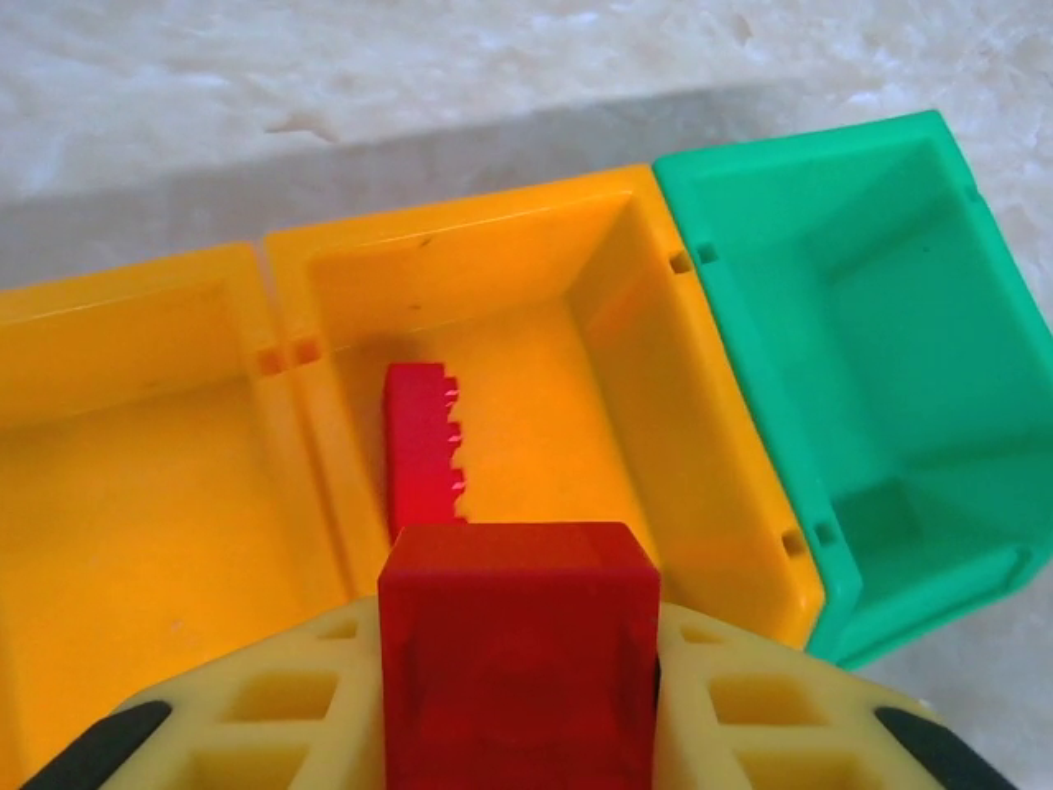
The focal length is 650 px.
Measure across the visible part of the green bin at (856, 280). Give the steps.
True span ≈ 18.4 cm
Opposite edges: (814, 134), (969, 611)
Span in pixels = √((969 - 814)² + (611 - 134)²) = 502 px
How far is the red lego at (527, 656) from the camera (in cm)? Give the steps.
True span ≈ 2.9 cm
Opposite edges: (382, 656), (655, 656)
Span in pixels = 655 - 382 = 273 px
Distance = focal length · true span / span in pixels = 650 · 2.9 / 273 = 6.9 cm
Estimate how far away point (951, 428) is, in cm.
26.0
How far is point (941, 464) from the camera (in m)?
0.266
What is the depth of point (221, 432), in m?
0.230
